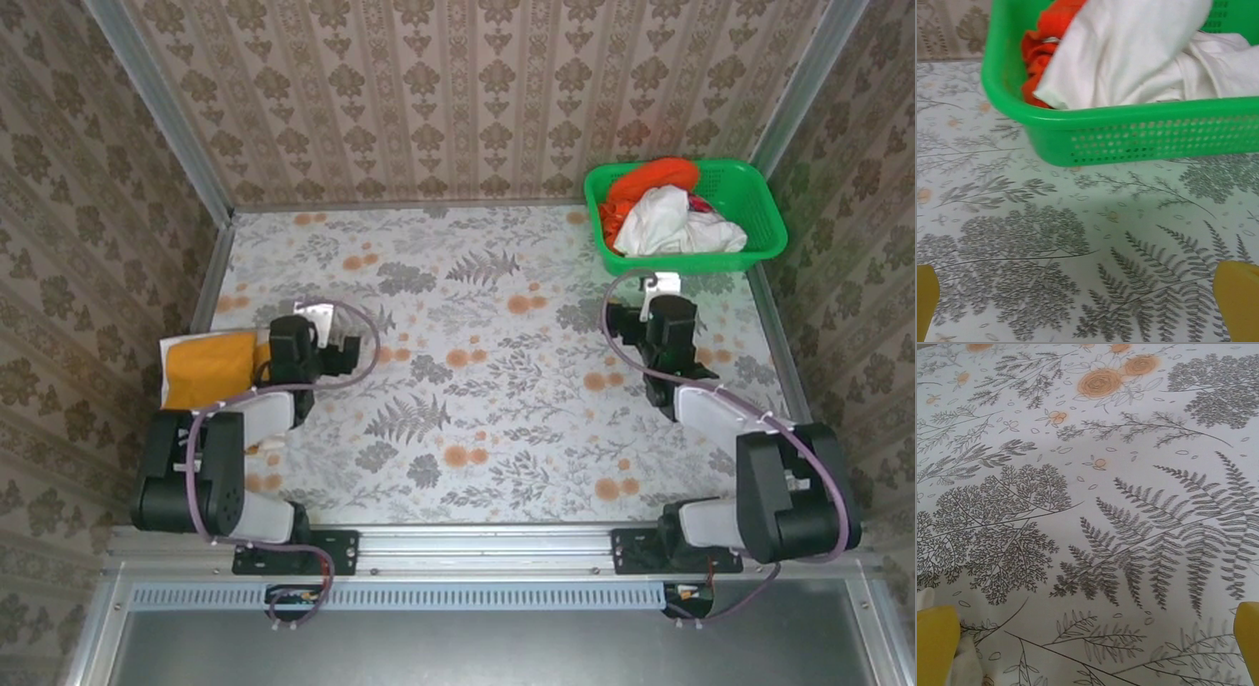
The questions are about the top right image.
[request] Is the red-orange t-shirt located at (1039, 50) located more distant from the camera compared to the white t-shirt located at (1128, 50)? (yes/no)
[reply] yes
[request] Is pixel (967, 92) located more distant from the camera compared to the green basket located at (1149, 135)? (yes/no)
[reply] yes
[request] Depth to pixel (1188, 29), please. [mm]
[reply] about 230 mm
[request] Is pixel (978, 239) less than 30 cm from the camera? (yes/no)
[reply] yes
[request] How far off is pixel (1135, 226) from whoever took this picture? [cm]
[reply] about 24.4 cm
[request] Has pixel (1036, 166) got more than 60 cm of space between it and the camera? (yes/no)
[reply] no
